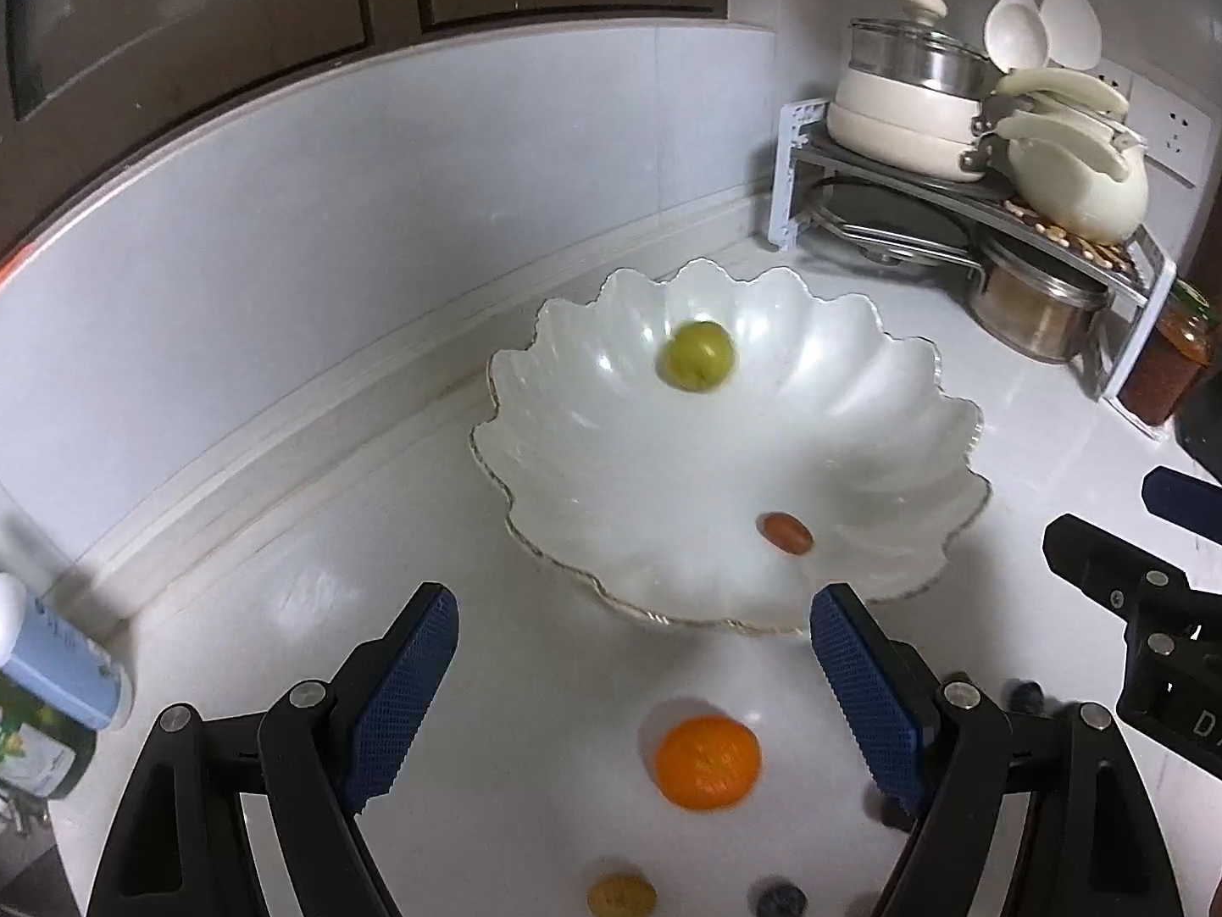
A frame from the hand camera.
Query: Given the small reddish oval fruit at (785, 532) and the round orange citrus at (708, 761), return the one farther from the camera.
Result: That would be the small reddish oval fruit.
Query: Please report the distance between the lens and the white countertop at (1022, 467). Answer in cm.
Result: I'd say 31.3 centimetres.
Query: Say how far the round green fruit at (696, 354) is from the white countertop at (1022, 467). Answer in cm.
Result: 26.4 centimetres
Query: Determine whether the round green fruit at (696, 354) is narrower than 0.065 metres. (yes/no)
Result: yes
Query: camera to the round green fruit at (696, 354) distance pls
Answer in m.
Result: Approximately 0.341 metres.
